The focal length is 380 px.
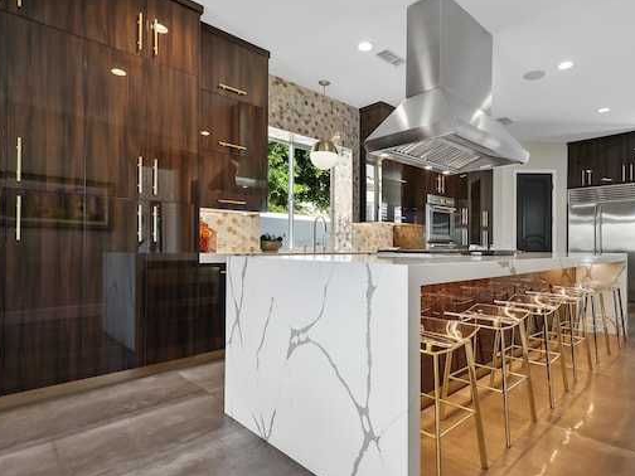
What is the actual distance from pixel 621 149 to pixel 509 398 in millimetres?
5501

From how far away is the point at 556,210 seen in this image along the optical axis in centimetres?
637

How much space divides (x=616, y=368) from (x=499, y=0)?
9.51ft

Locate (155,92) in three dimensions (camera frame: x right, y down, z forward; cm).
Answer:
(-115, -105, 289)

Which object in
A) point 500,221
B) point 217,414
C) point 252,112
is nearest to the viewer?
point 217,414

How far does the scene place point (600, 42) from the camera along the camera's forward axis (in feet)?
10.5

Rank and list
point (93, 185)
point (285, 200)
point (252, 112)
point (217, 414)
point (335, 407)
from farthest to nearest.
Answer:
point (285, 200), point (252, 112), point (93, 185), point (217, 414), point (335, 407)

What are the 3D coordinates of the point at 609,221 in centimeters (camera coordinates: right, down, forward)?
(465, -27, 574)

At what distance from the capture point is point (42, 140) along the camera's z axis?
2.43m

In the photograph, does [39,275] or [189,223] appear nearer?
[39,275]

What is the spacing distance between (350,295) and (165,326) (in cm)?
200

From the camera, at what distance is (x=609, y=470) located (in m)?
1.50

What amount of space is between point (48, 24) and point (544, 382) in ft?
12.8

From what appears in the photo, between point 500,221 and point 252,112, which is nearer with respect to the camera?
point 252,112

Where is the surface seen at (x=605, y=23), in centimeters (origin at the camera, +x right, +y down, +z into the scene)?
(232, -173, 292)

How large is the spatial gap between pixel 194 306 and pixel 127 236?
735 millimetres

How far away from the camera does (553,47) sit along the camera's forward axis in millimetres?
3308

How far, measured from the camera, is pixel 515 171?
257 inches

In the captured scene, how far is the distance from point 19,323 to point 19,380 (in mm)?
338

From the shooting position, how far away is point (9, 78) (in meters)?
2.35

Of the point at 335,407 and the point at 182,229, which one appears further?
the point at 182,229

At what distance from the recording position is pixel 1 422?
2.20 meters

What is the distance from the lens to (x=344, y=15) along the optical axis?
3060 millimetres
